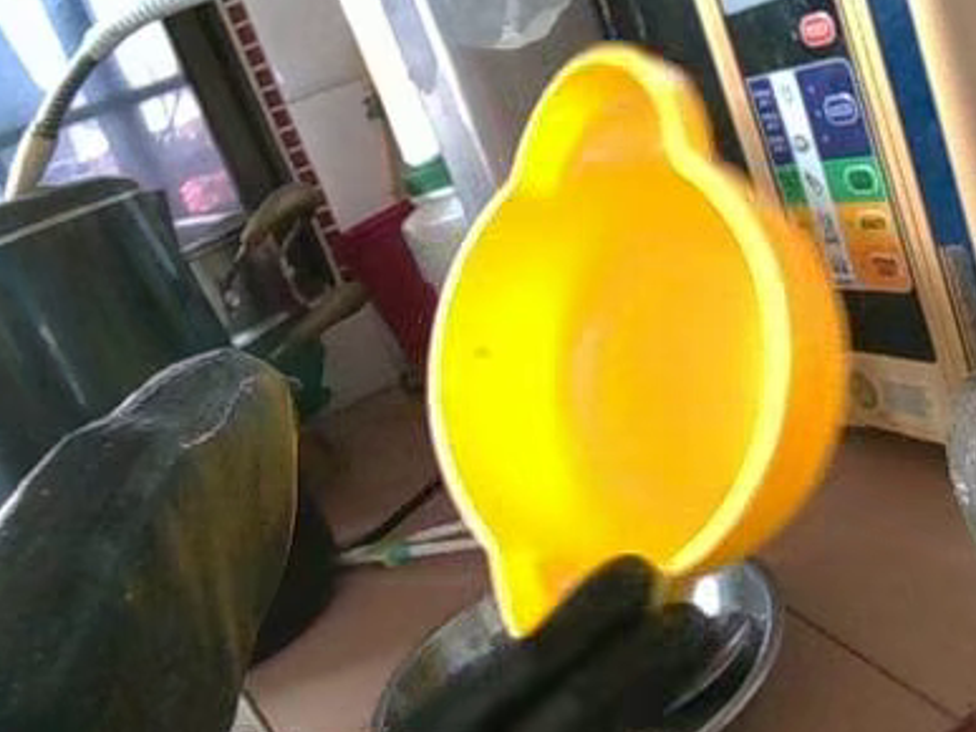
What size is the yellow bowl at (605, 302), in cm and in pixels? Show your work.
Actual size ≈ 13.5 cm
Endpoints: (530, 122), (715, 567)
Size in the image = √((715 - 530)² + (567 - 122)²) = 482 px
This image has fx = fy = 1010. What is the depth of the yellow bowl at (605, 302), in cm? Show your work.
Depth = focal length · actual size / size in the image = 1010 · 13.5 / 482 = 28.3 cm
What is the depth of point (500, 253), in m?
0.309
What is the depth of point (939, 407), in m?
0.436
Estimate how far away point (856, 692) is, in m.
0.363
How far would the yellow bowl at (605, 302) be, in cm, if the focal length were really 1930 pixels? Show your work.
Depth = focal length · actual size / size in the image = 1930 · 13.5 / 482 = 54.1 cm
